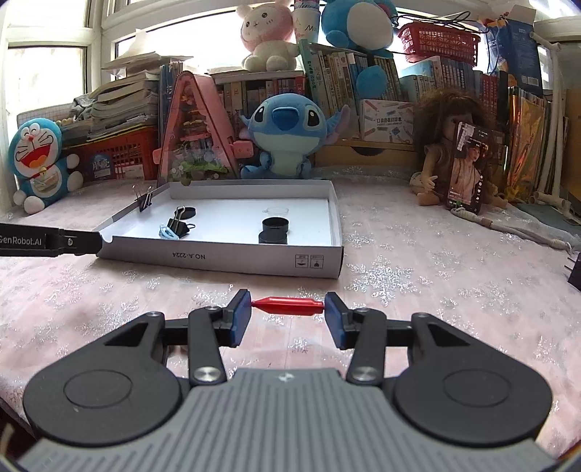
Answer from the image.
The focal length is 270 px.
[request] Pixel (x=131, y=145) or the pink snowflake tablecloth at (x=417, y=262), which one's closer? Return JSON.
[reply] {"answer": "pink snowflake tablecloth at (x=417, y=262)"}
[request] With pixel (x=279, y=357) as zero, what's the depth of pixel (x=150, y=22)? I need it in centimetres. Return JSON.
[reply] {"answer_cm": 43.4}
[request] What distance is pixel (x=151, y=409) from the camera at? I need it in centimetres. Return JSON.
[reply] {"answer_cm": 4.1}
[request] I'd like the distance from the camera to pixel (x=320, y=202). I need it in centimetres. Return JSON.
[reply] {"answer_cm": 43.0}
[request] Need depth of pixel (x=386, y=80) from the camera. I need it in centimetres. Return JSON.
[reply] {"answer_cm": 50.5}
